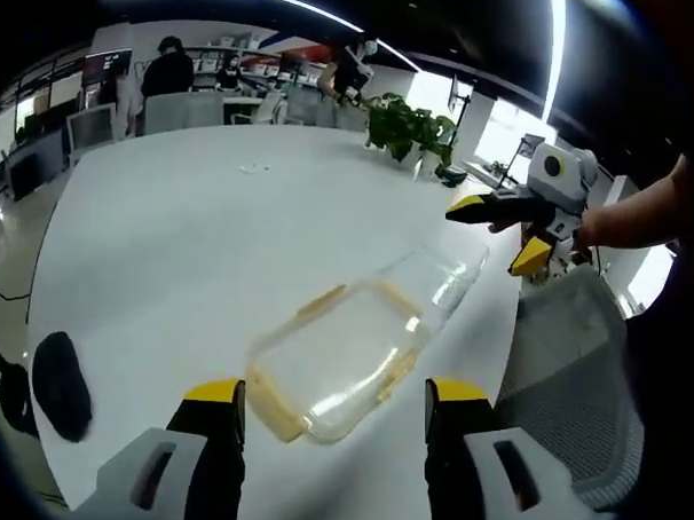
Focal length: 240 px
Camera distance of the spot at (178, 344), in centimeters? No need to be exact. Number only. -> 17
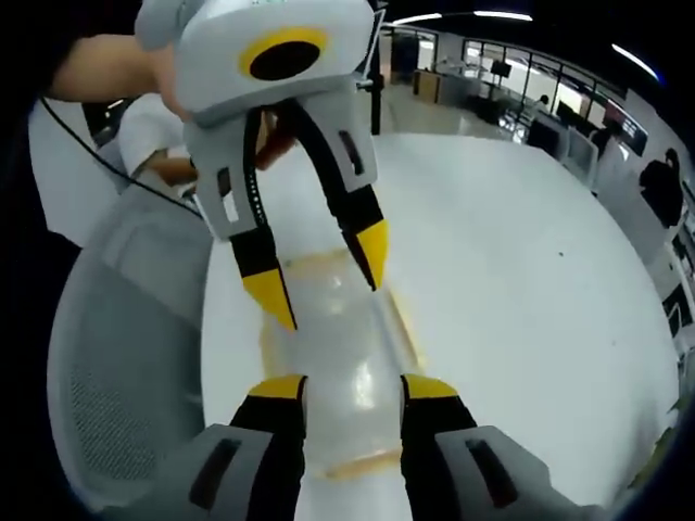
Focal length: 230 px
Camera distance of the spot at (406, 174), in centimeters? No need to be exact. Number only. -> 43
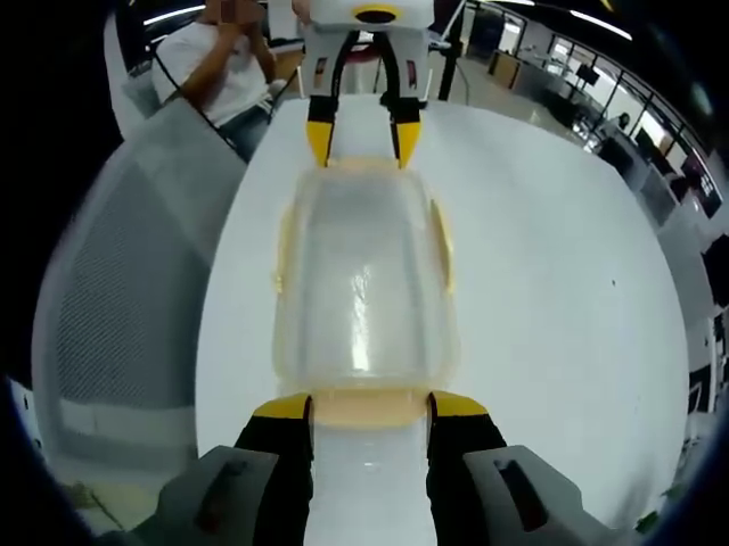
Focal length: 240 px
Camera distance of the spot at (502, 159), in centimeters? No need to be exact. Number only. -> 35
